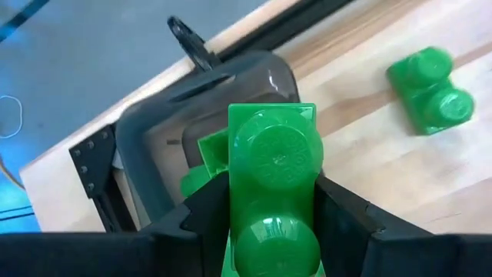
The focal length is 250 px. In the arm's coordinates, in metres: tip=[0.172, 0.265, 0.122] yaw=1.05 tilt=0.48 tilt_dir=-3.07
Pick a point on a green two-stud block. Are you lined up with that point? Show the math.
Green two-stud block: pixel (274, 166)
Going straight down, the gripper lands at: (270, 184)
Error right in the image ≈ 0.008 m
Error up in the image ≈ 0.009 m
Image right, in the arm's axes = (cos(yaw), sin(yaw)) = (cos(1.05), sin(1.05)) = (0.498, 0.867)
Image up, in the arm's axes = (-sin(yaw), cos(yaw)) = (-0.867, 0.498)
Move = error right * image right + error up * image up = 0.008 * (0.498, 0.867) + 0.009 * (-0.867, 0.498) = (-0.004, 0.011) m
Goal = tip + move = (0.172, 0.265) + (-0.004, 0.011) = (0.168, 0.276) m
Distance to move = sqrt((-0.004)^2 + 0.011^2) = 0.012 m
Lined up (within 0.02 m)? 0.012 < 0.02, so yes
